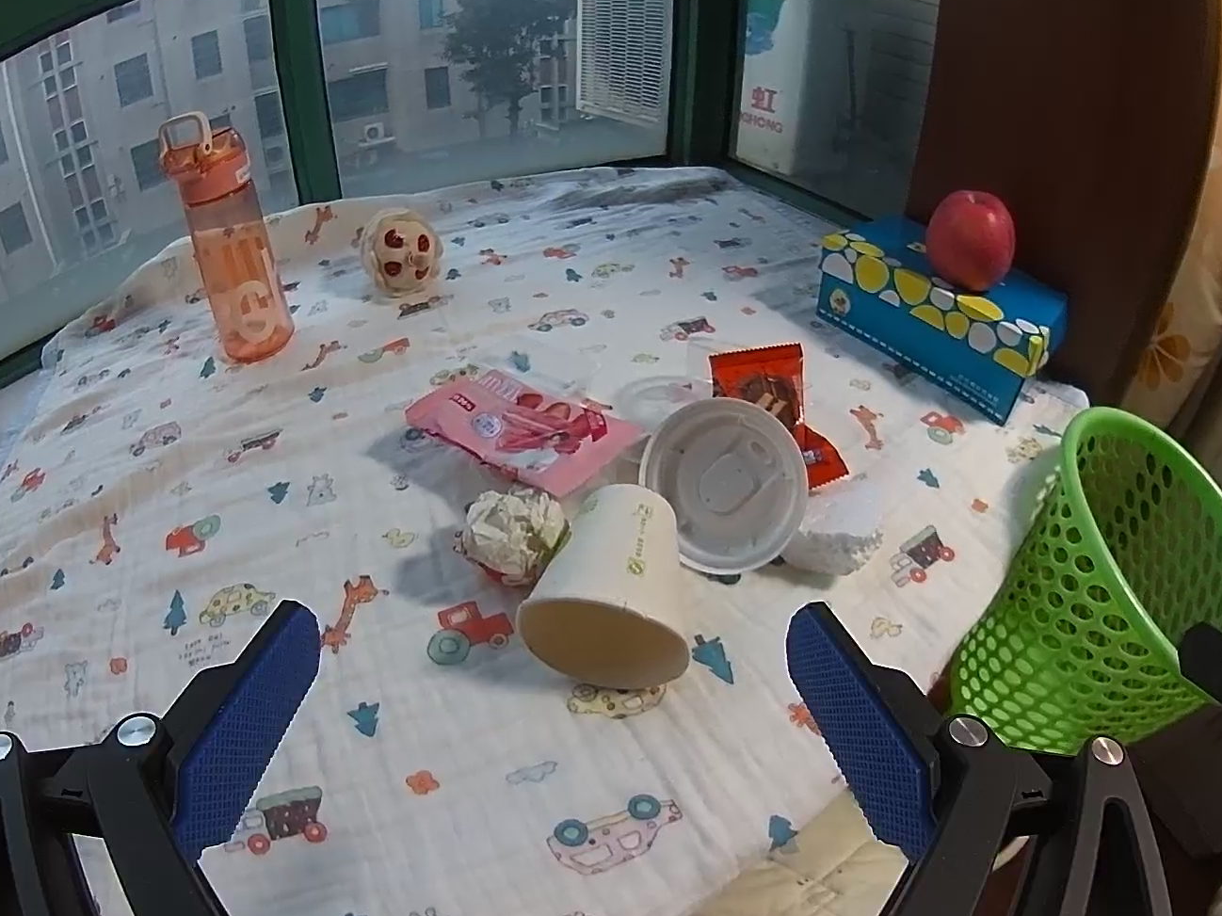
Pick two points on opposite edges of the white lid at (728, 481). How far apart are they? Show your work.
Real size ≈ 9.6 cm
Endpoints: (687, 406), (771, 560)
Apparent size = sqrt((771 - 687)^2 + (560 - 406)^2) = 175 px
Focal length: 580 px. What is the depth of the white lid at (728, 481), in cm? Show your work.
Depth = focal length * real size / apparent size = 580 * 9.6 / 175 = 31.8 cm
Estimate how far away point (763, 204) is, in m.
0.77
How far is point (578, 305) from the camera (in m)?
0.54
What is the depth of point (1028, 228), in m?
0.40
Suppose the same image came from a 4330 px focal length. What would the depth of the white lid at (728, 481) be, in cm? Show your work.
Depth = focal length * real size / apparent size = 4330 * 9.6 / 175 = 237.5 cm
